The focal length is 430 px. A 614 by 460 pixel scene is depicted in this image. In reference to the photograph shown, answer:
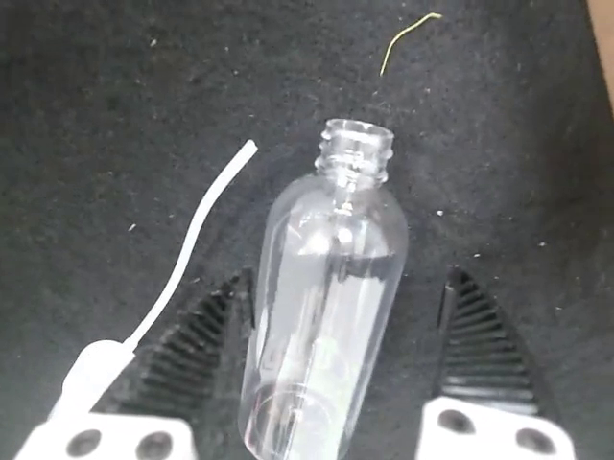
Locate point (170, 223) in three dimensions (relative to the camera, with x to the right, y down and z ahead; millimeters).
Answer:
(-45, 0, 149)

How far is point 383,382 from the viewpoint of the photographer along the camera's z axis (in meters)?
0.176

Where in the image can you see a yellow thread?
[400,34]

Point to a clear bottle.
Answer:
(331, 288)

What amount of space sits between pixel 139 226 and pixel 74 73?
5.1cm

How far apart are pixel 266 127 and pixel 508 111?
75mm

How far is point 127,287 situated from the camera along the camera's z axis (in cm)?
16.0

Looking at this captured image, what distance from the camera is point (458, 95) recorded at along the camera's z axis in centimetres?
13.2

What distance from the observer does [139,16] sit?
12.4cm

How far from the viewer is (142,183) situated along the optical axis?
0.144m

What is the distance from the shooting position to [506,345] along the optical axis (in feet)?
0.308

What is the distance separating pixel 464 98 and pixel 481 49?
0.046ft

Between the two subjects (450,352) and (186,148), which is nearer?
(450,352)

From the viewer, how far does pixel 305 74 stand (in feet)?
0.424

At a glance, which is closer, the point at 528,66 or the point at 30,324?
the point at 528,66

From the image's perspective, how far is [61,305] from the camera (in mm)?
163

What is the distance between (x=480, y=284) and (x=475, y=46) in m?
0.081

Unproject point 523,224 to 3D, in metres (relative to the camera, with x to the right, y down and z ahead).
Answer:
(0.076, 0.000, 0.149)

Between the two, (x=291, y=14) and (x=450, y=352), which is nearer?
(x=450, y=352)
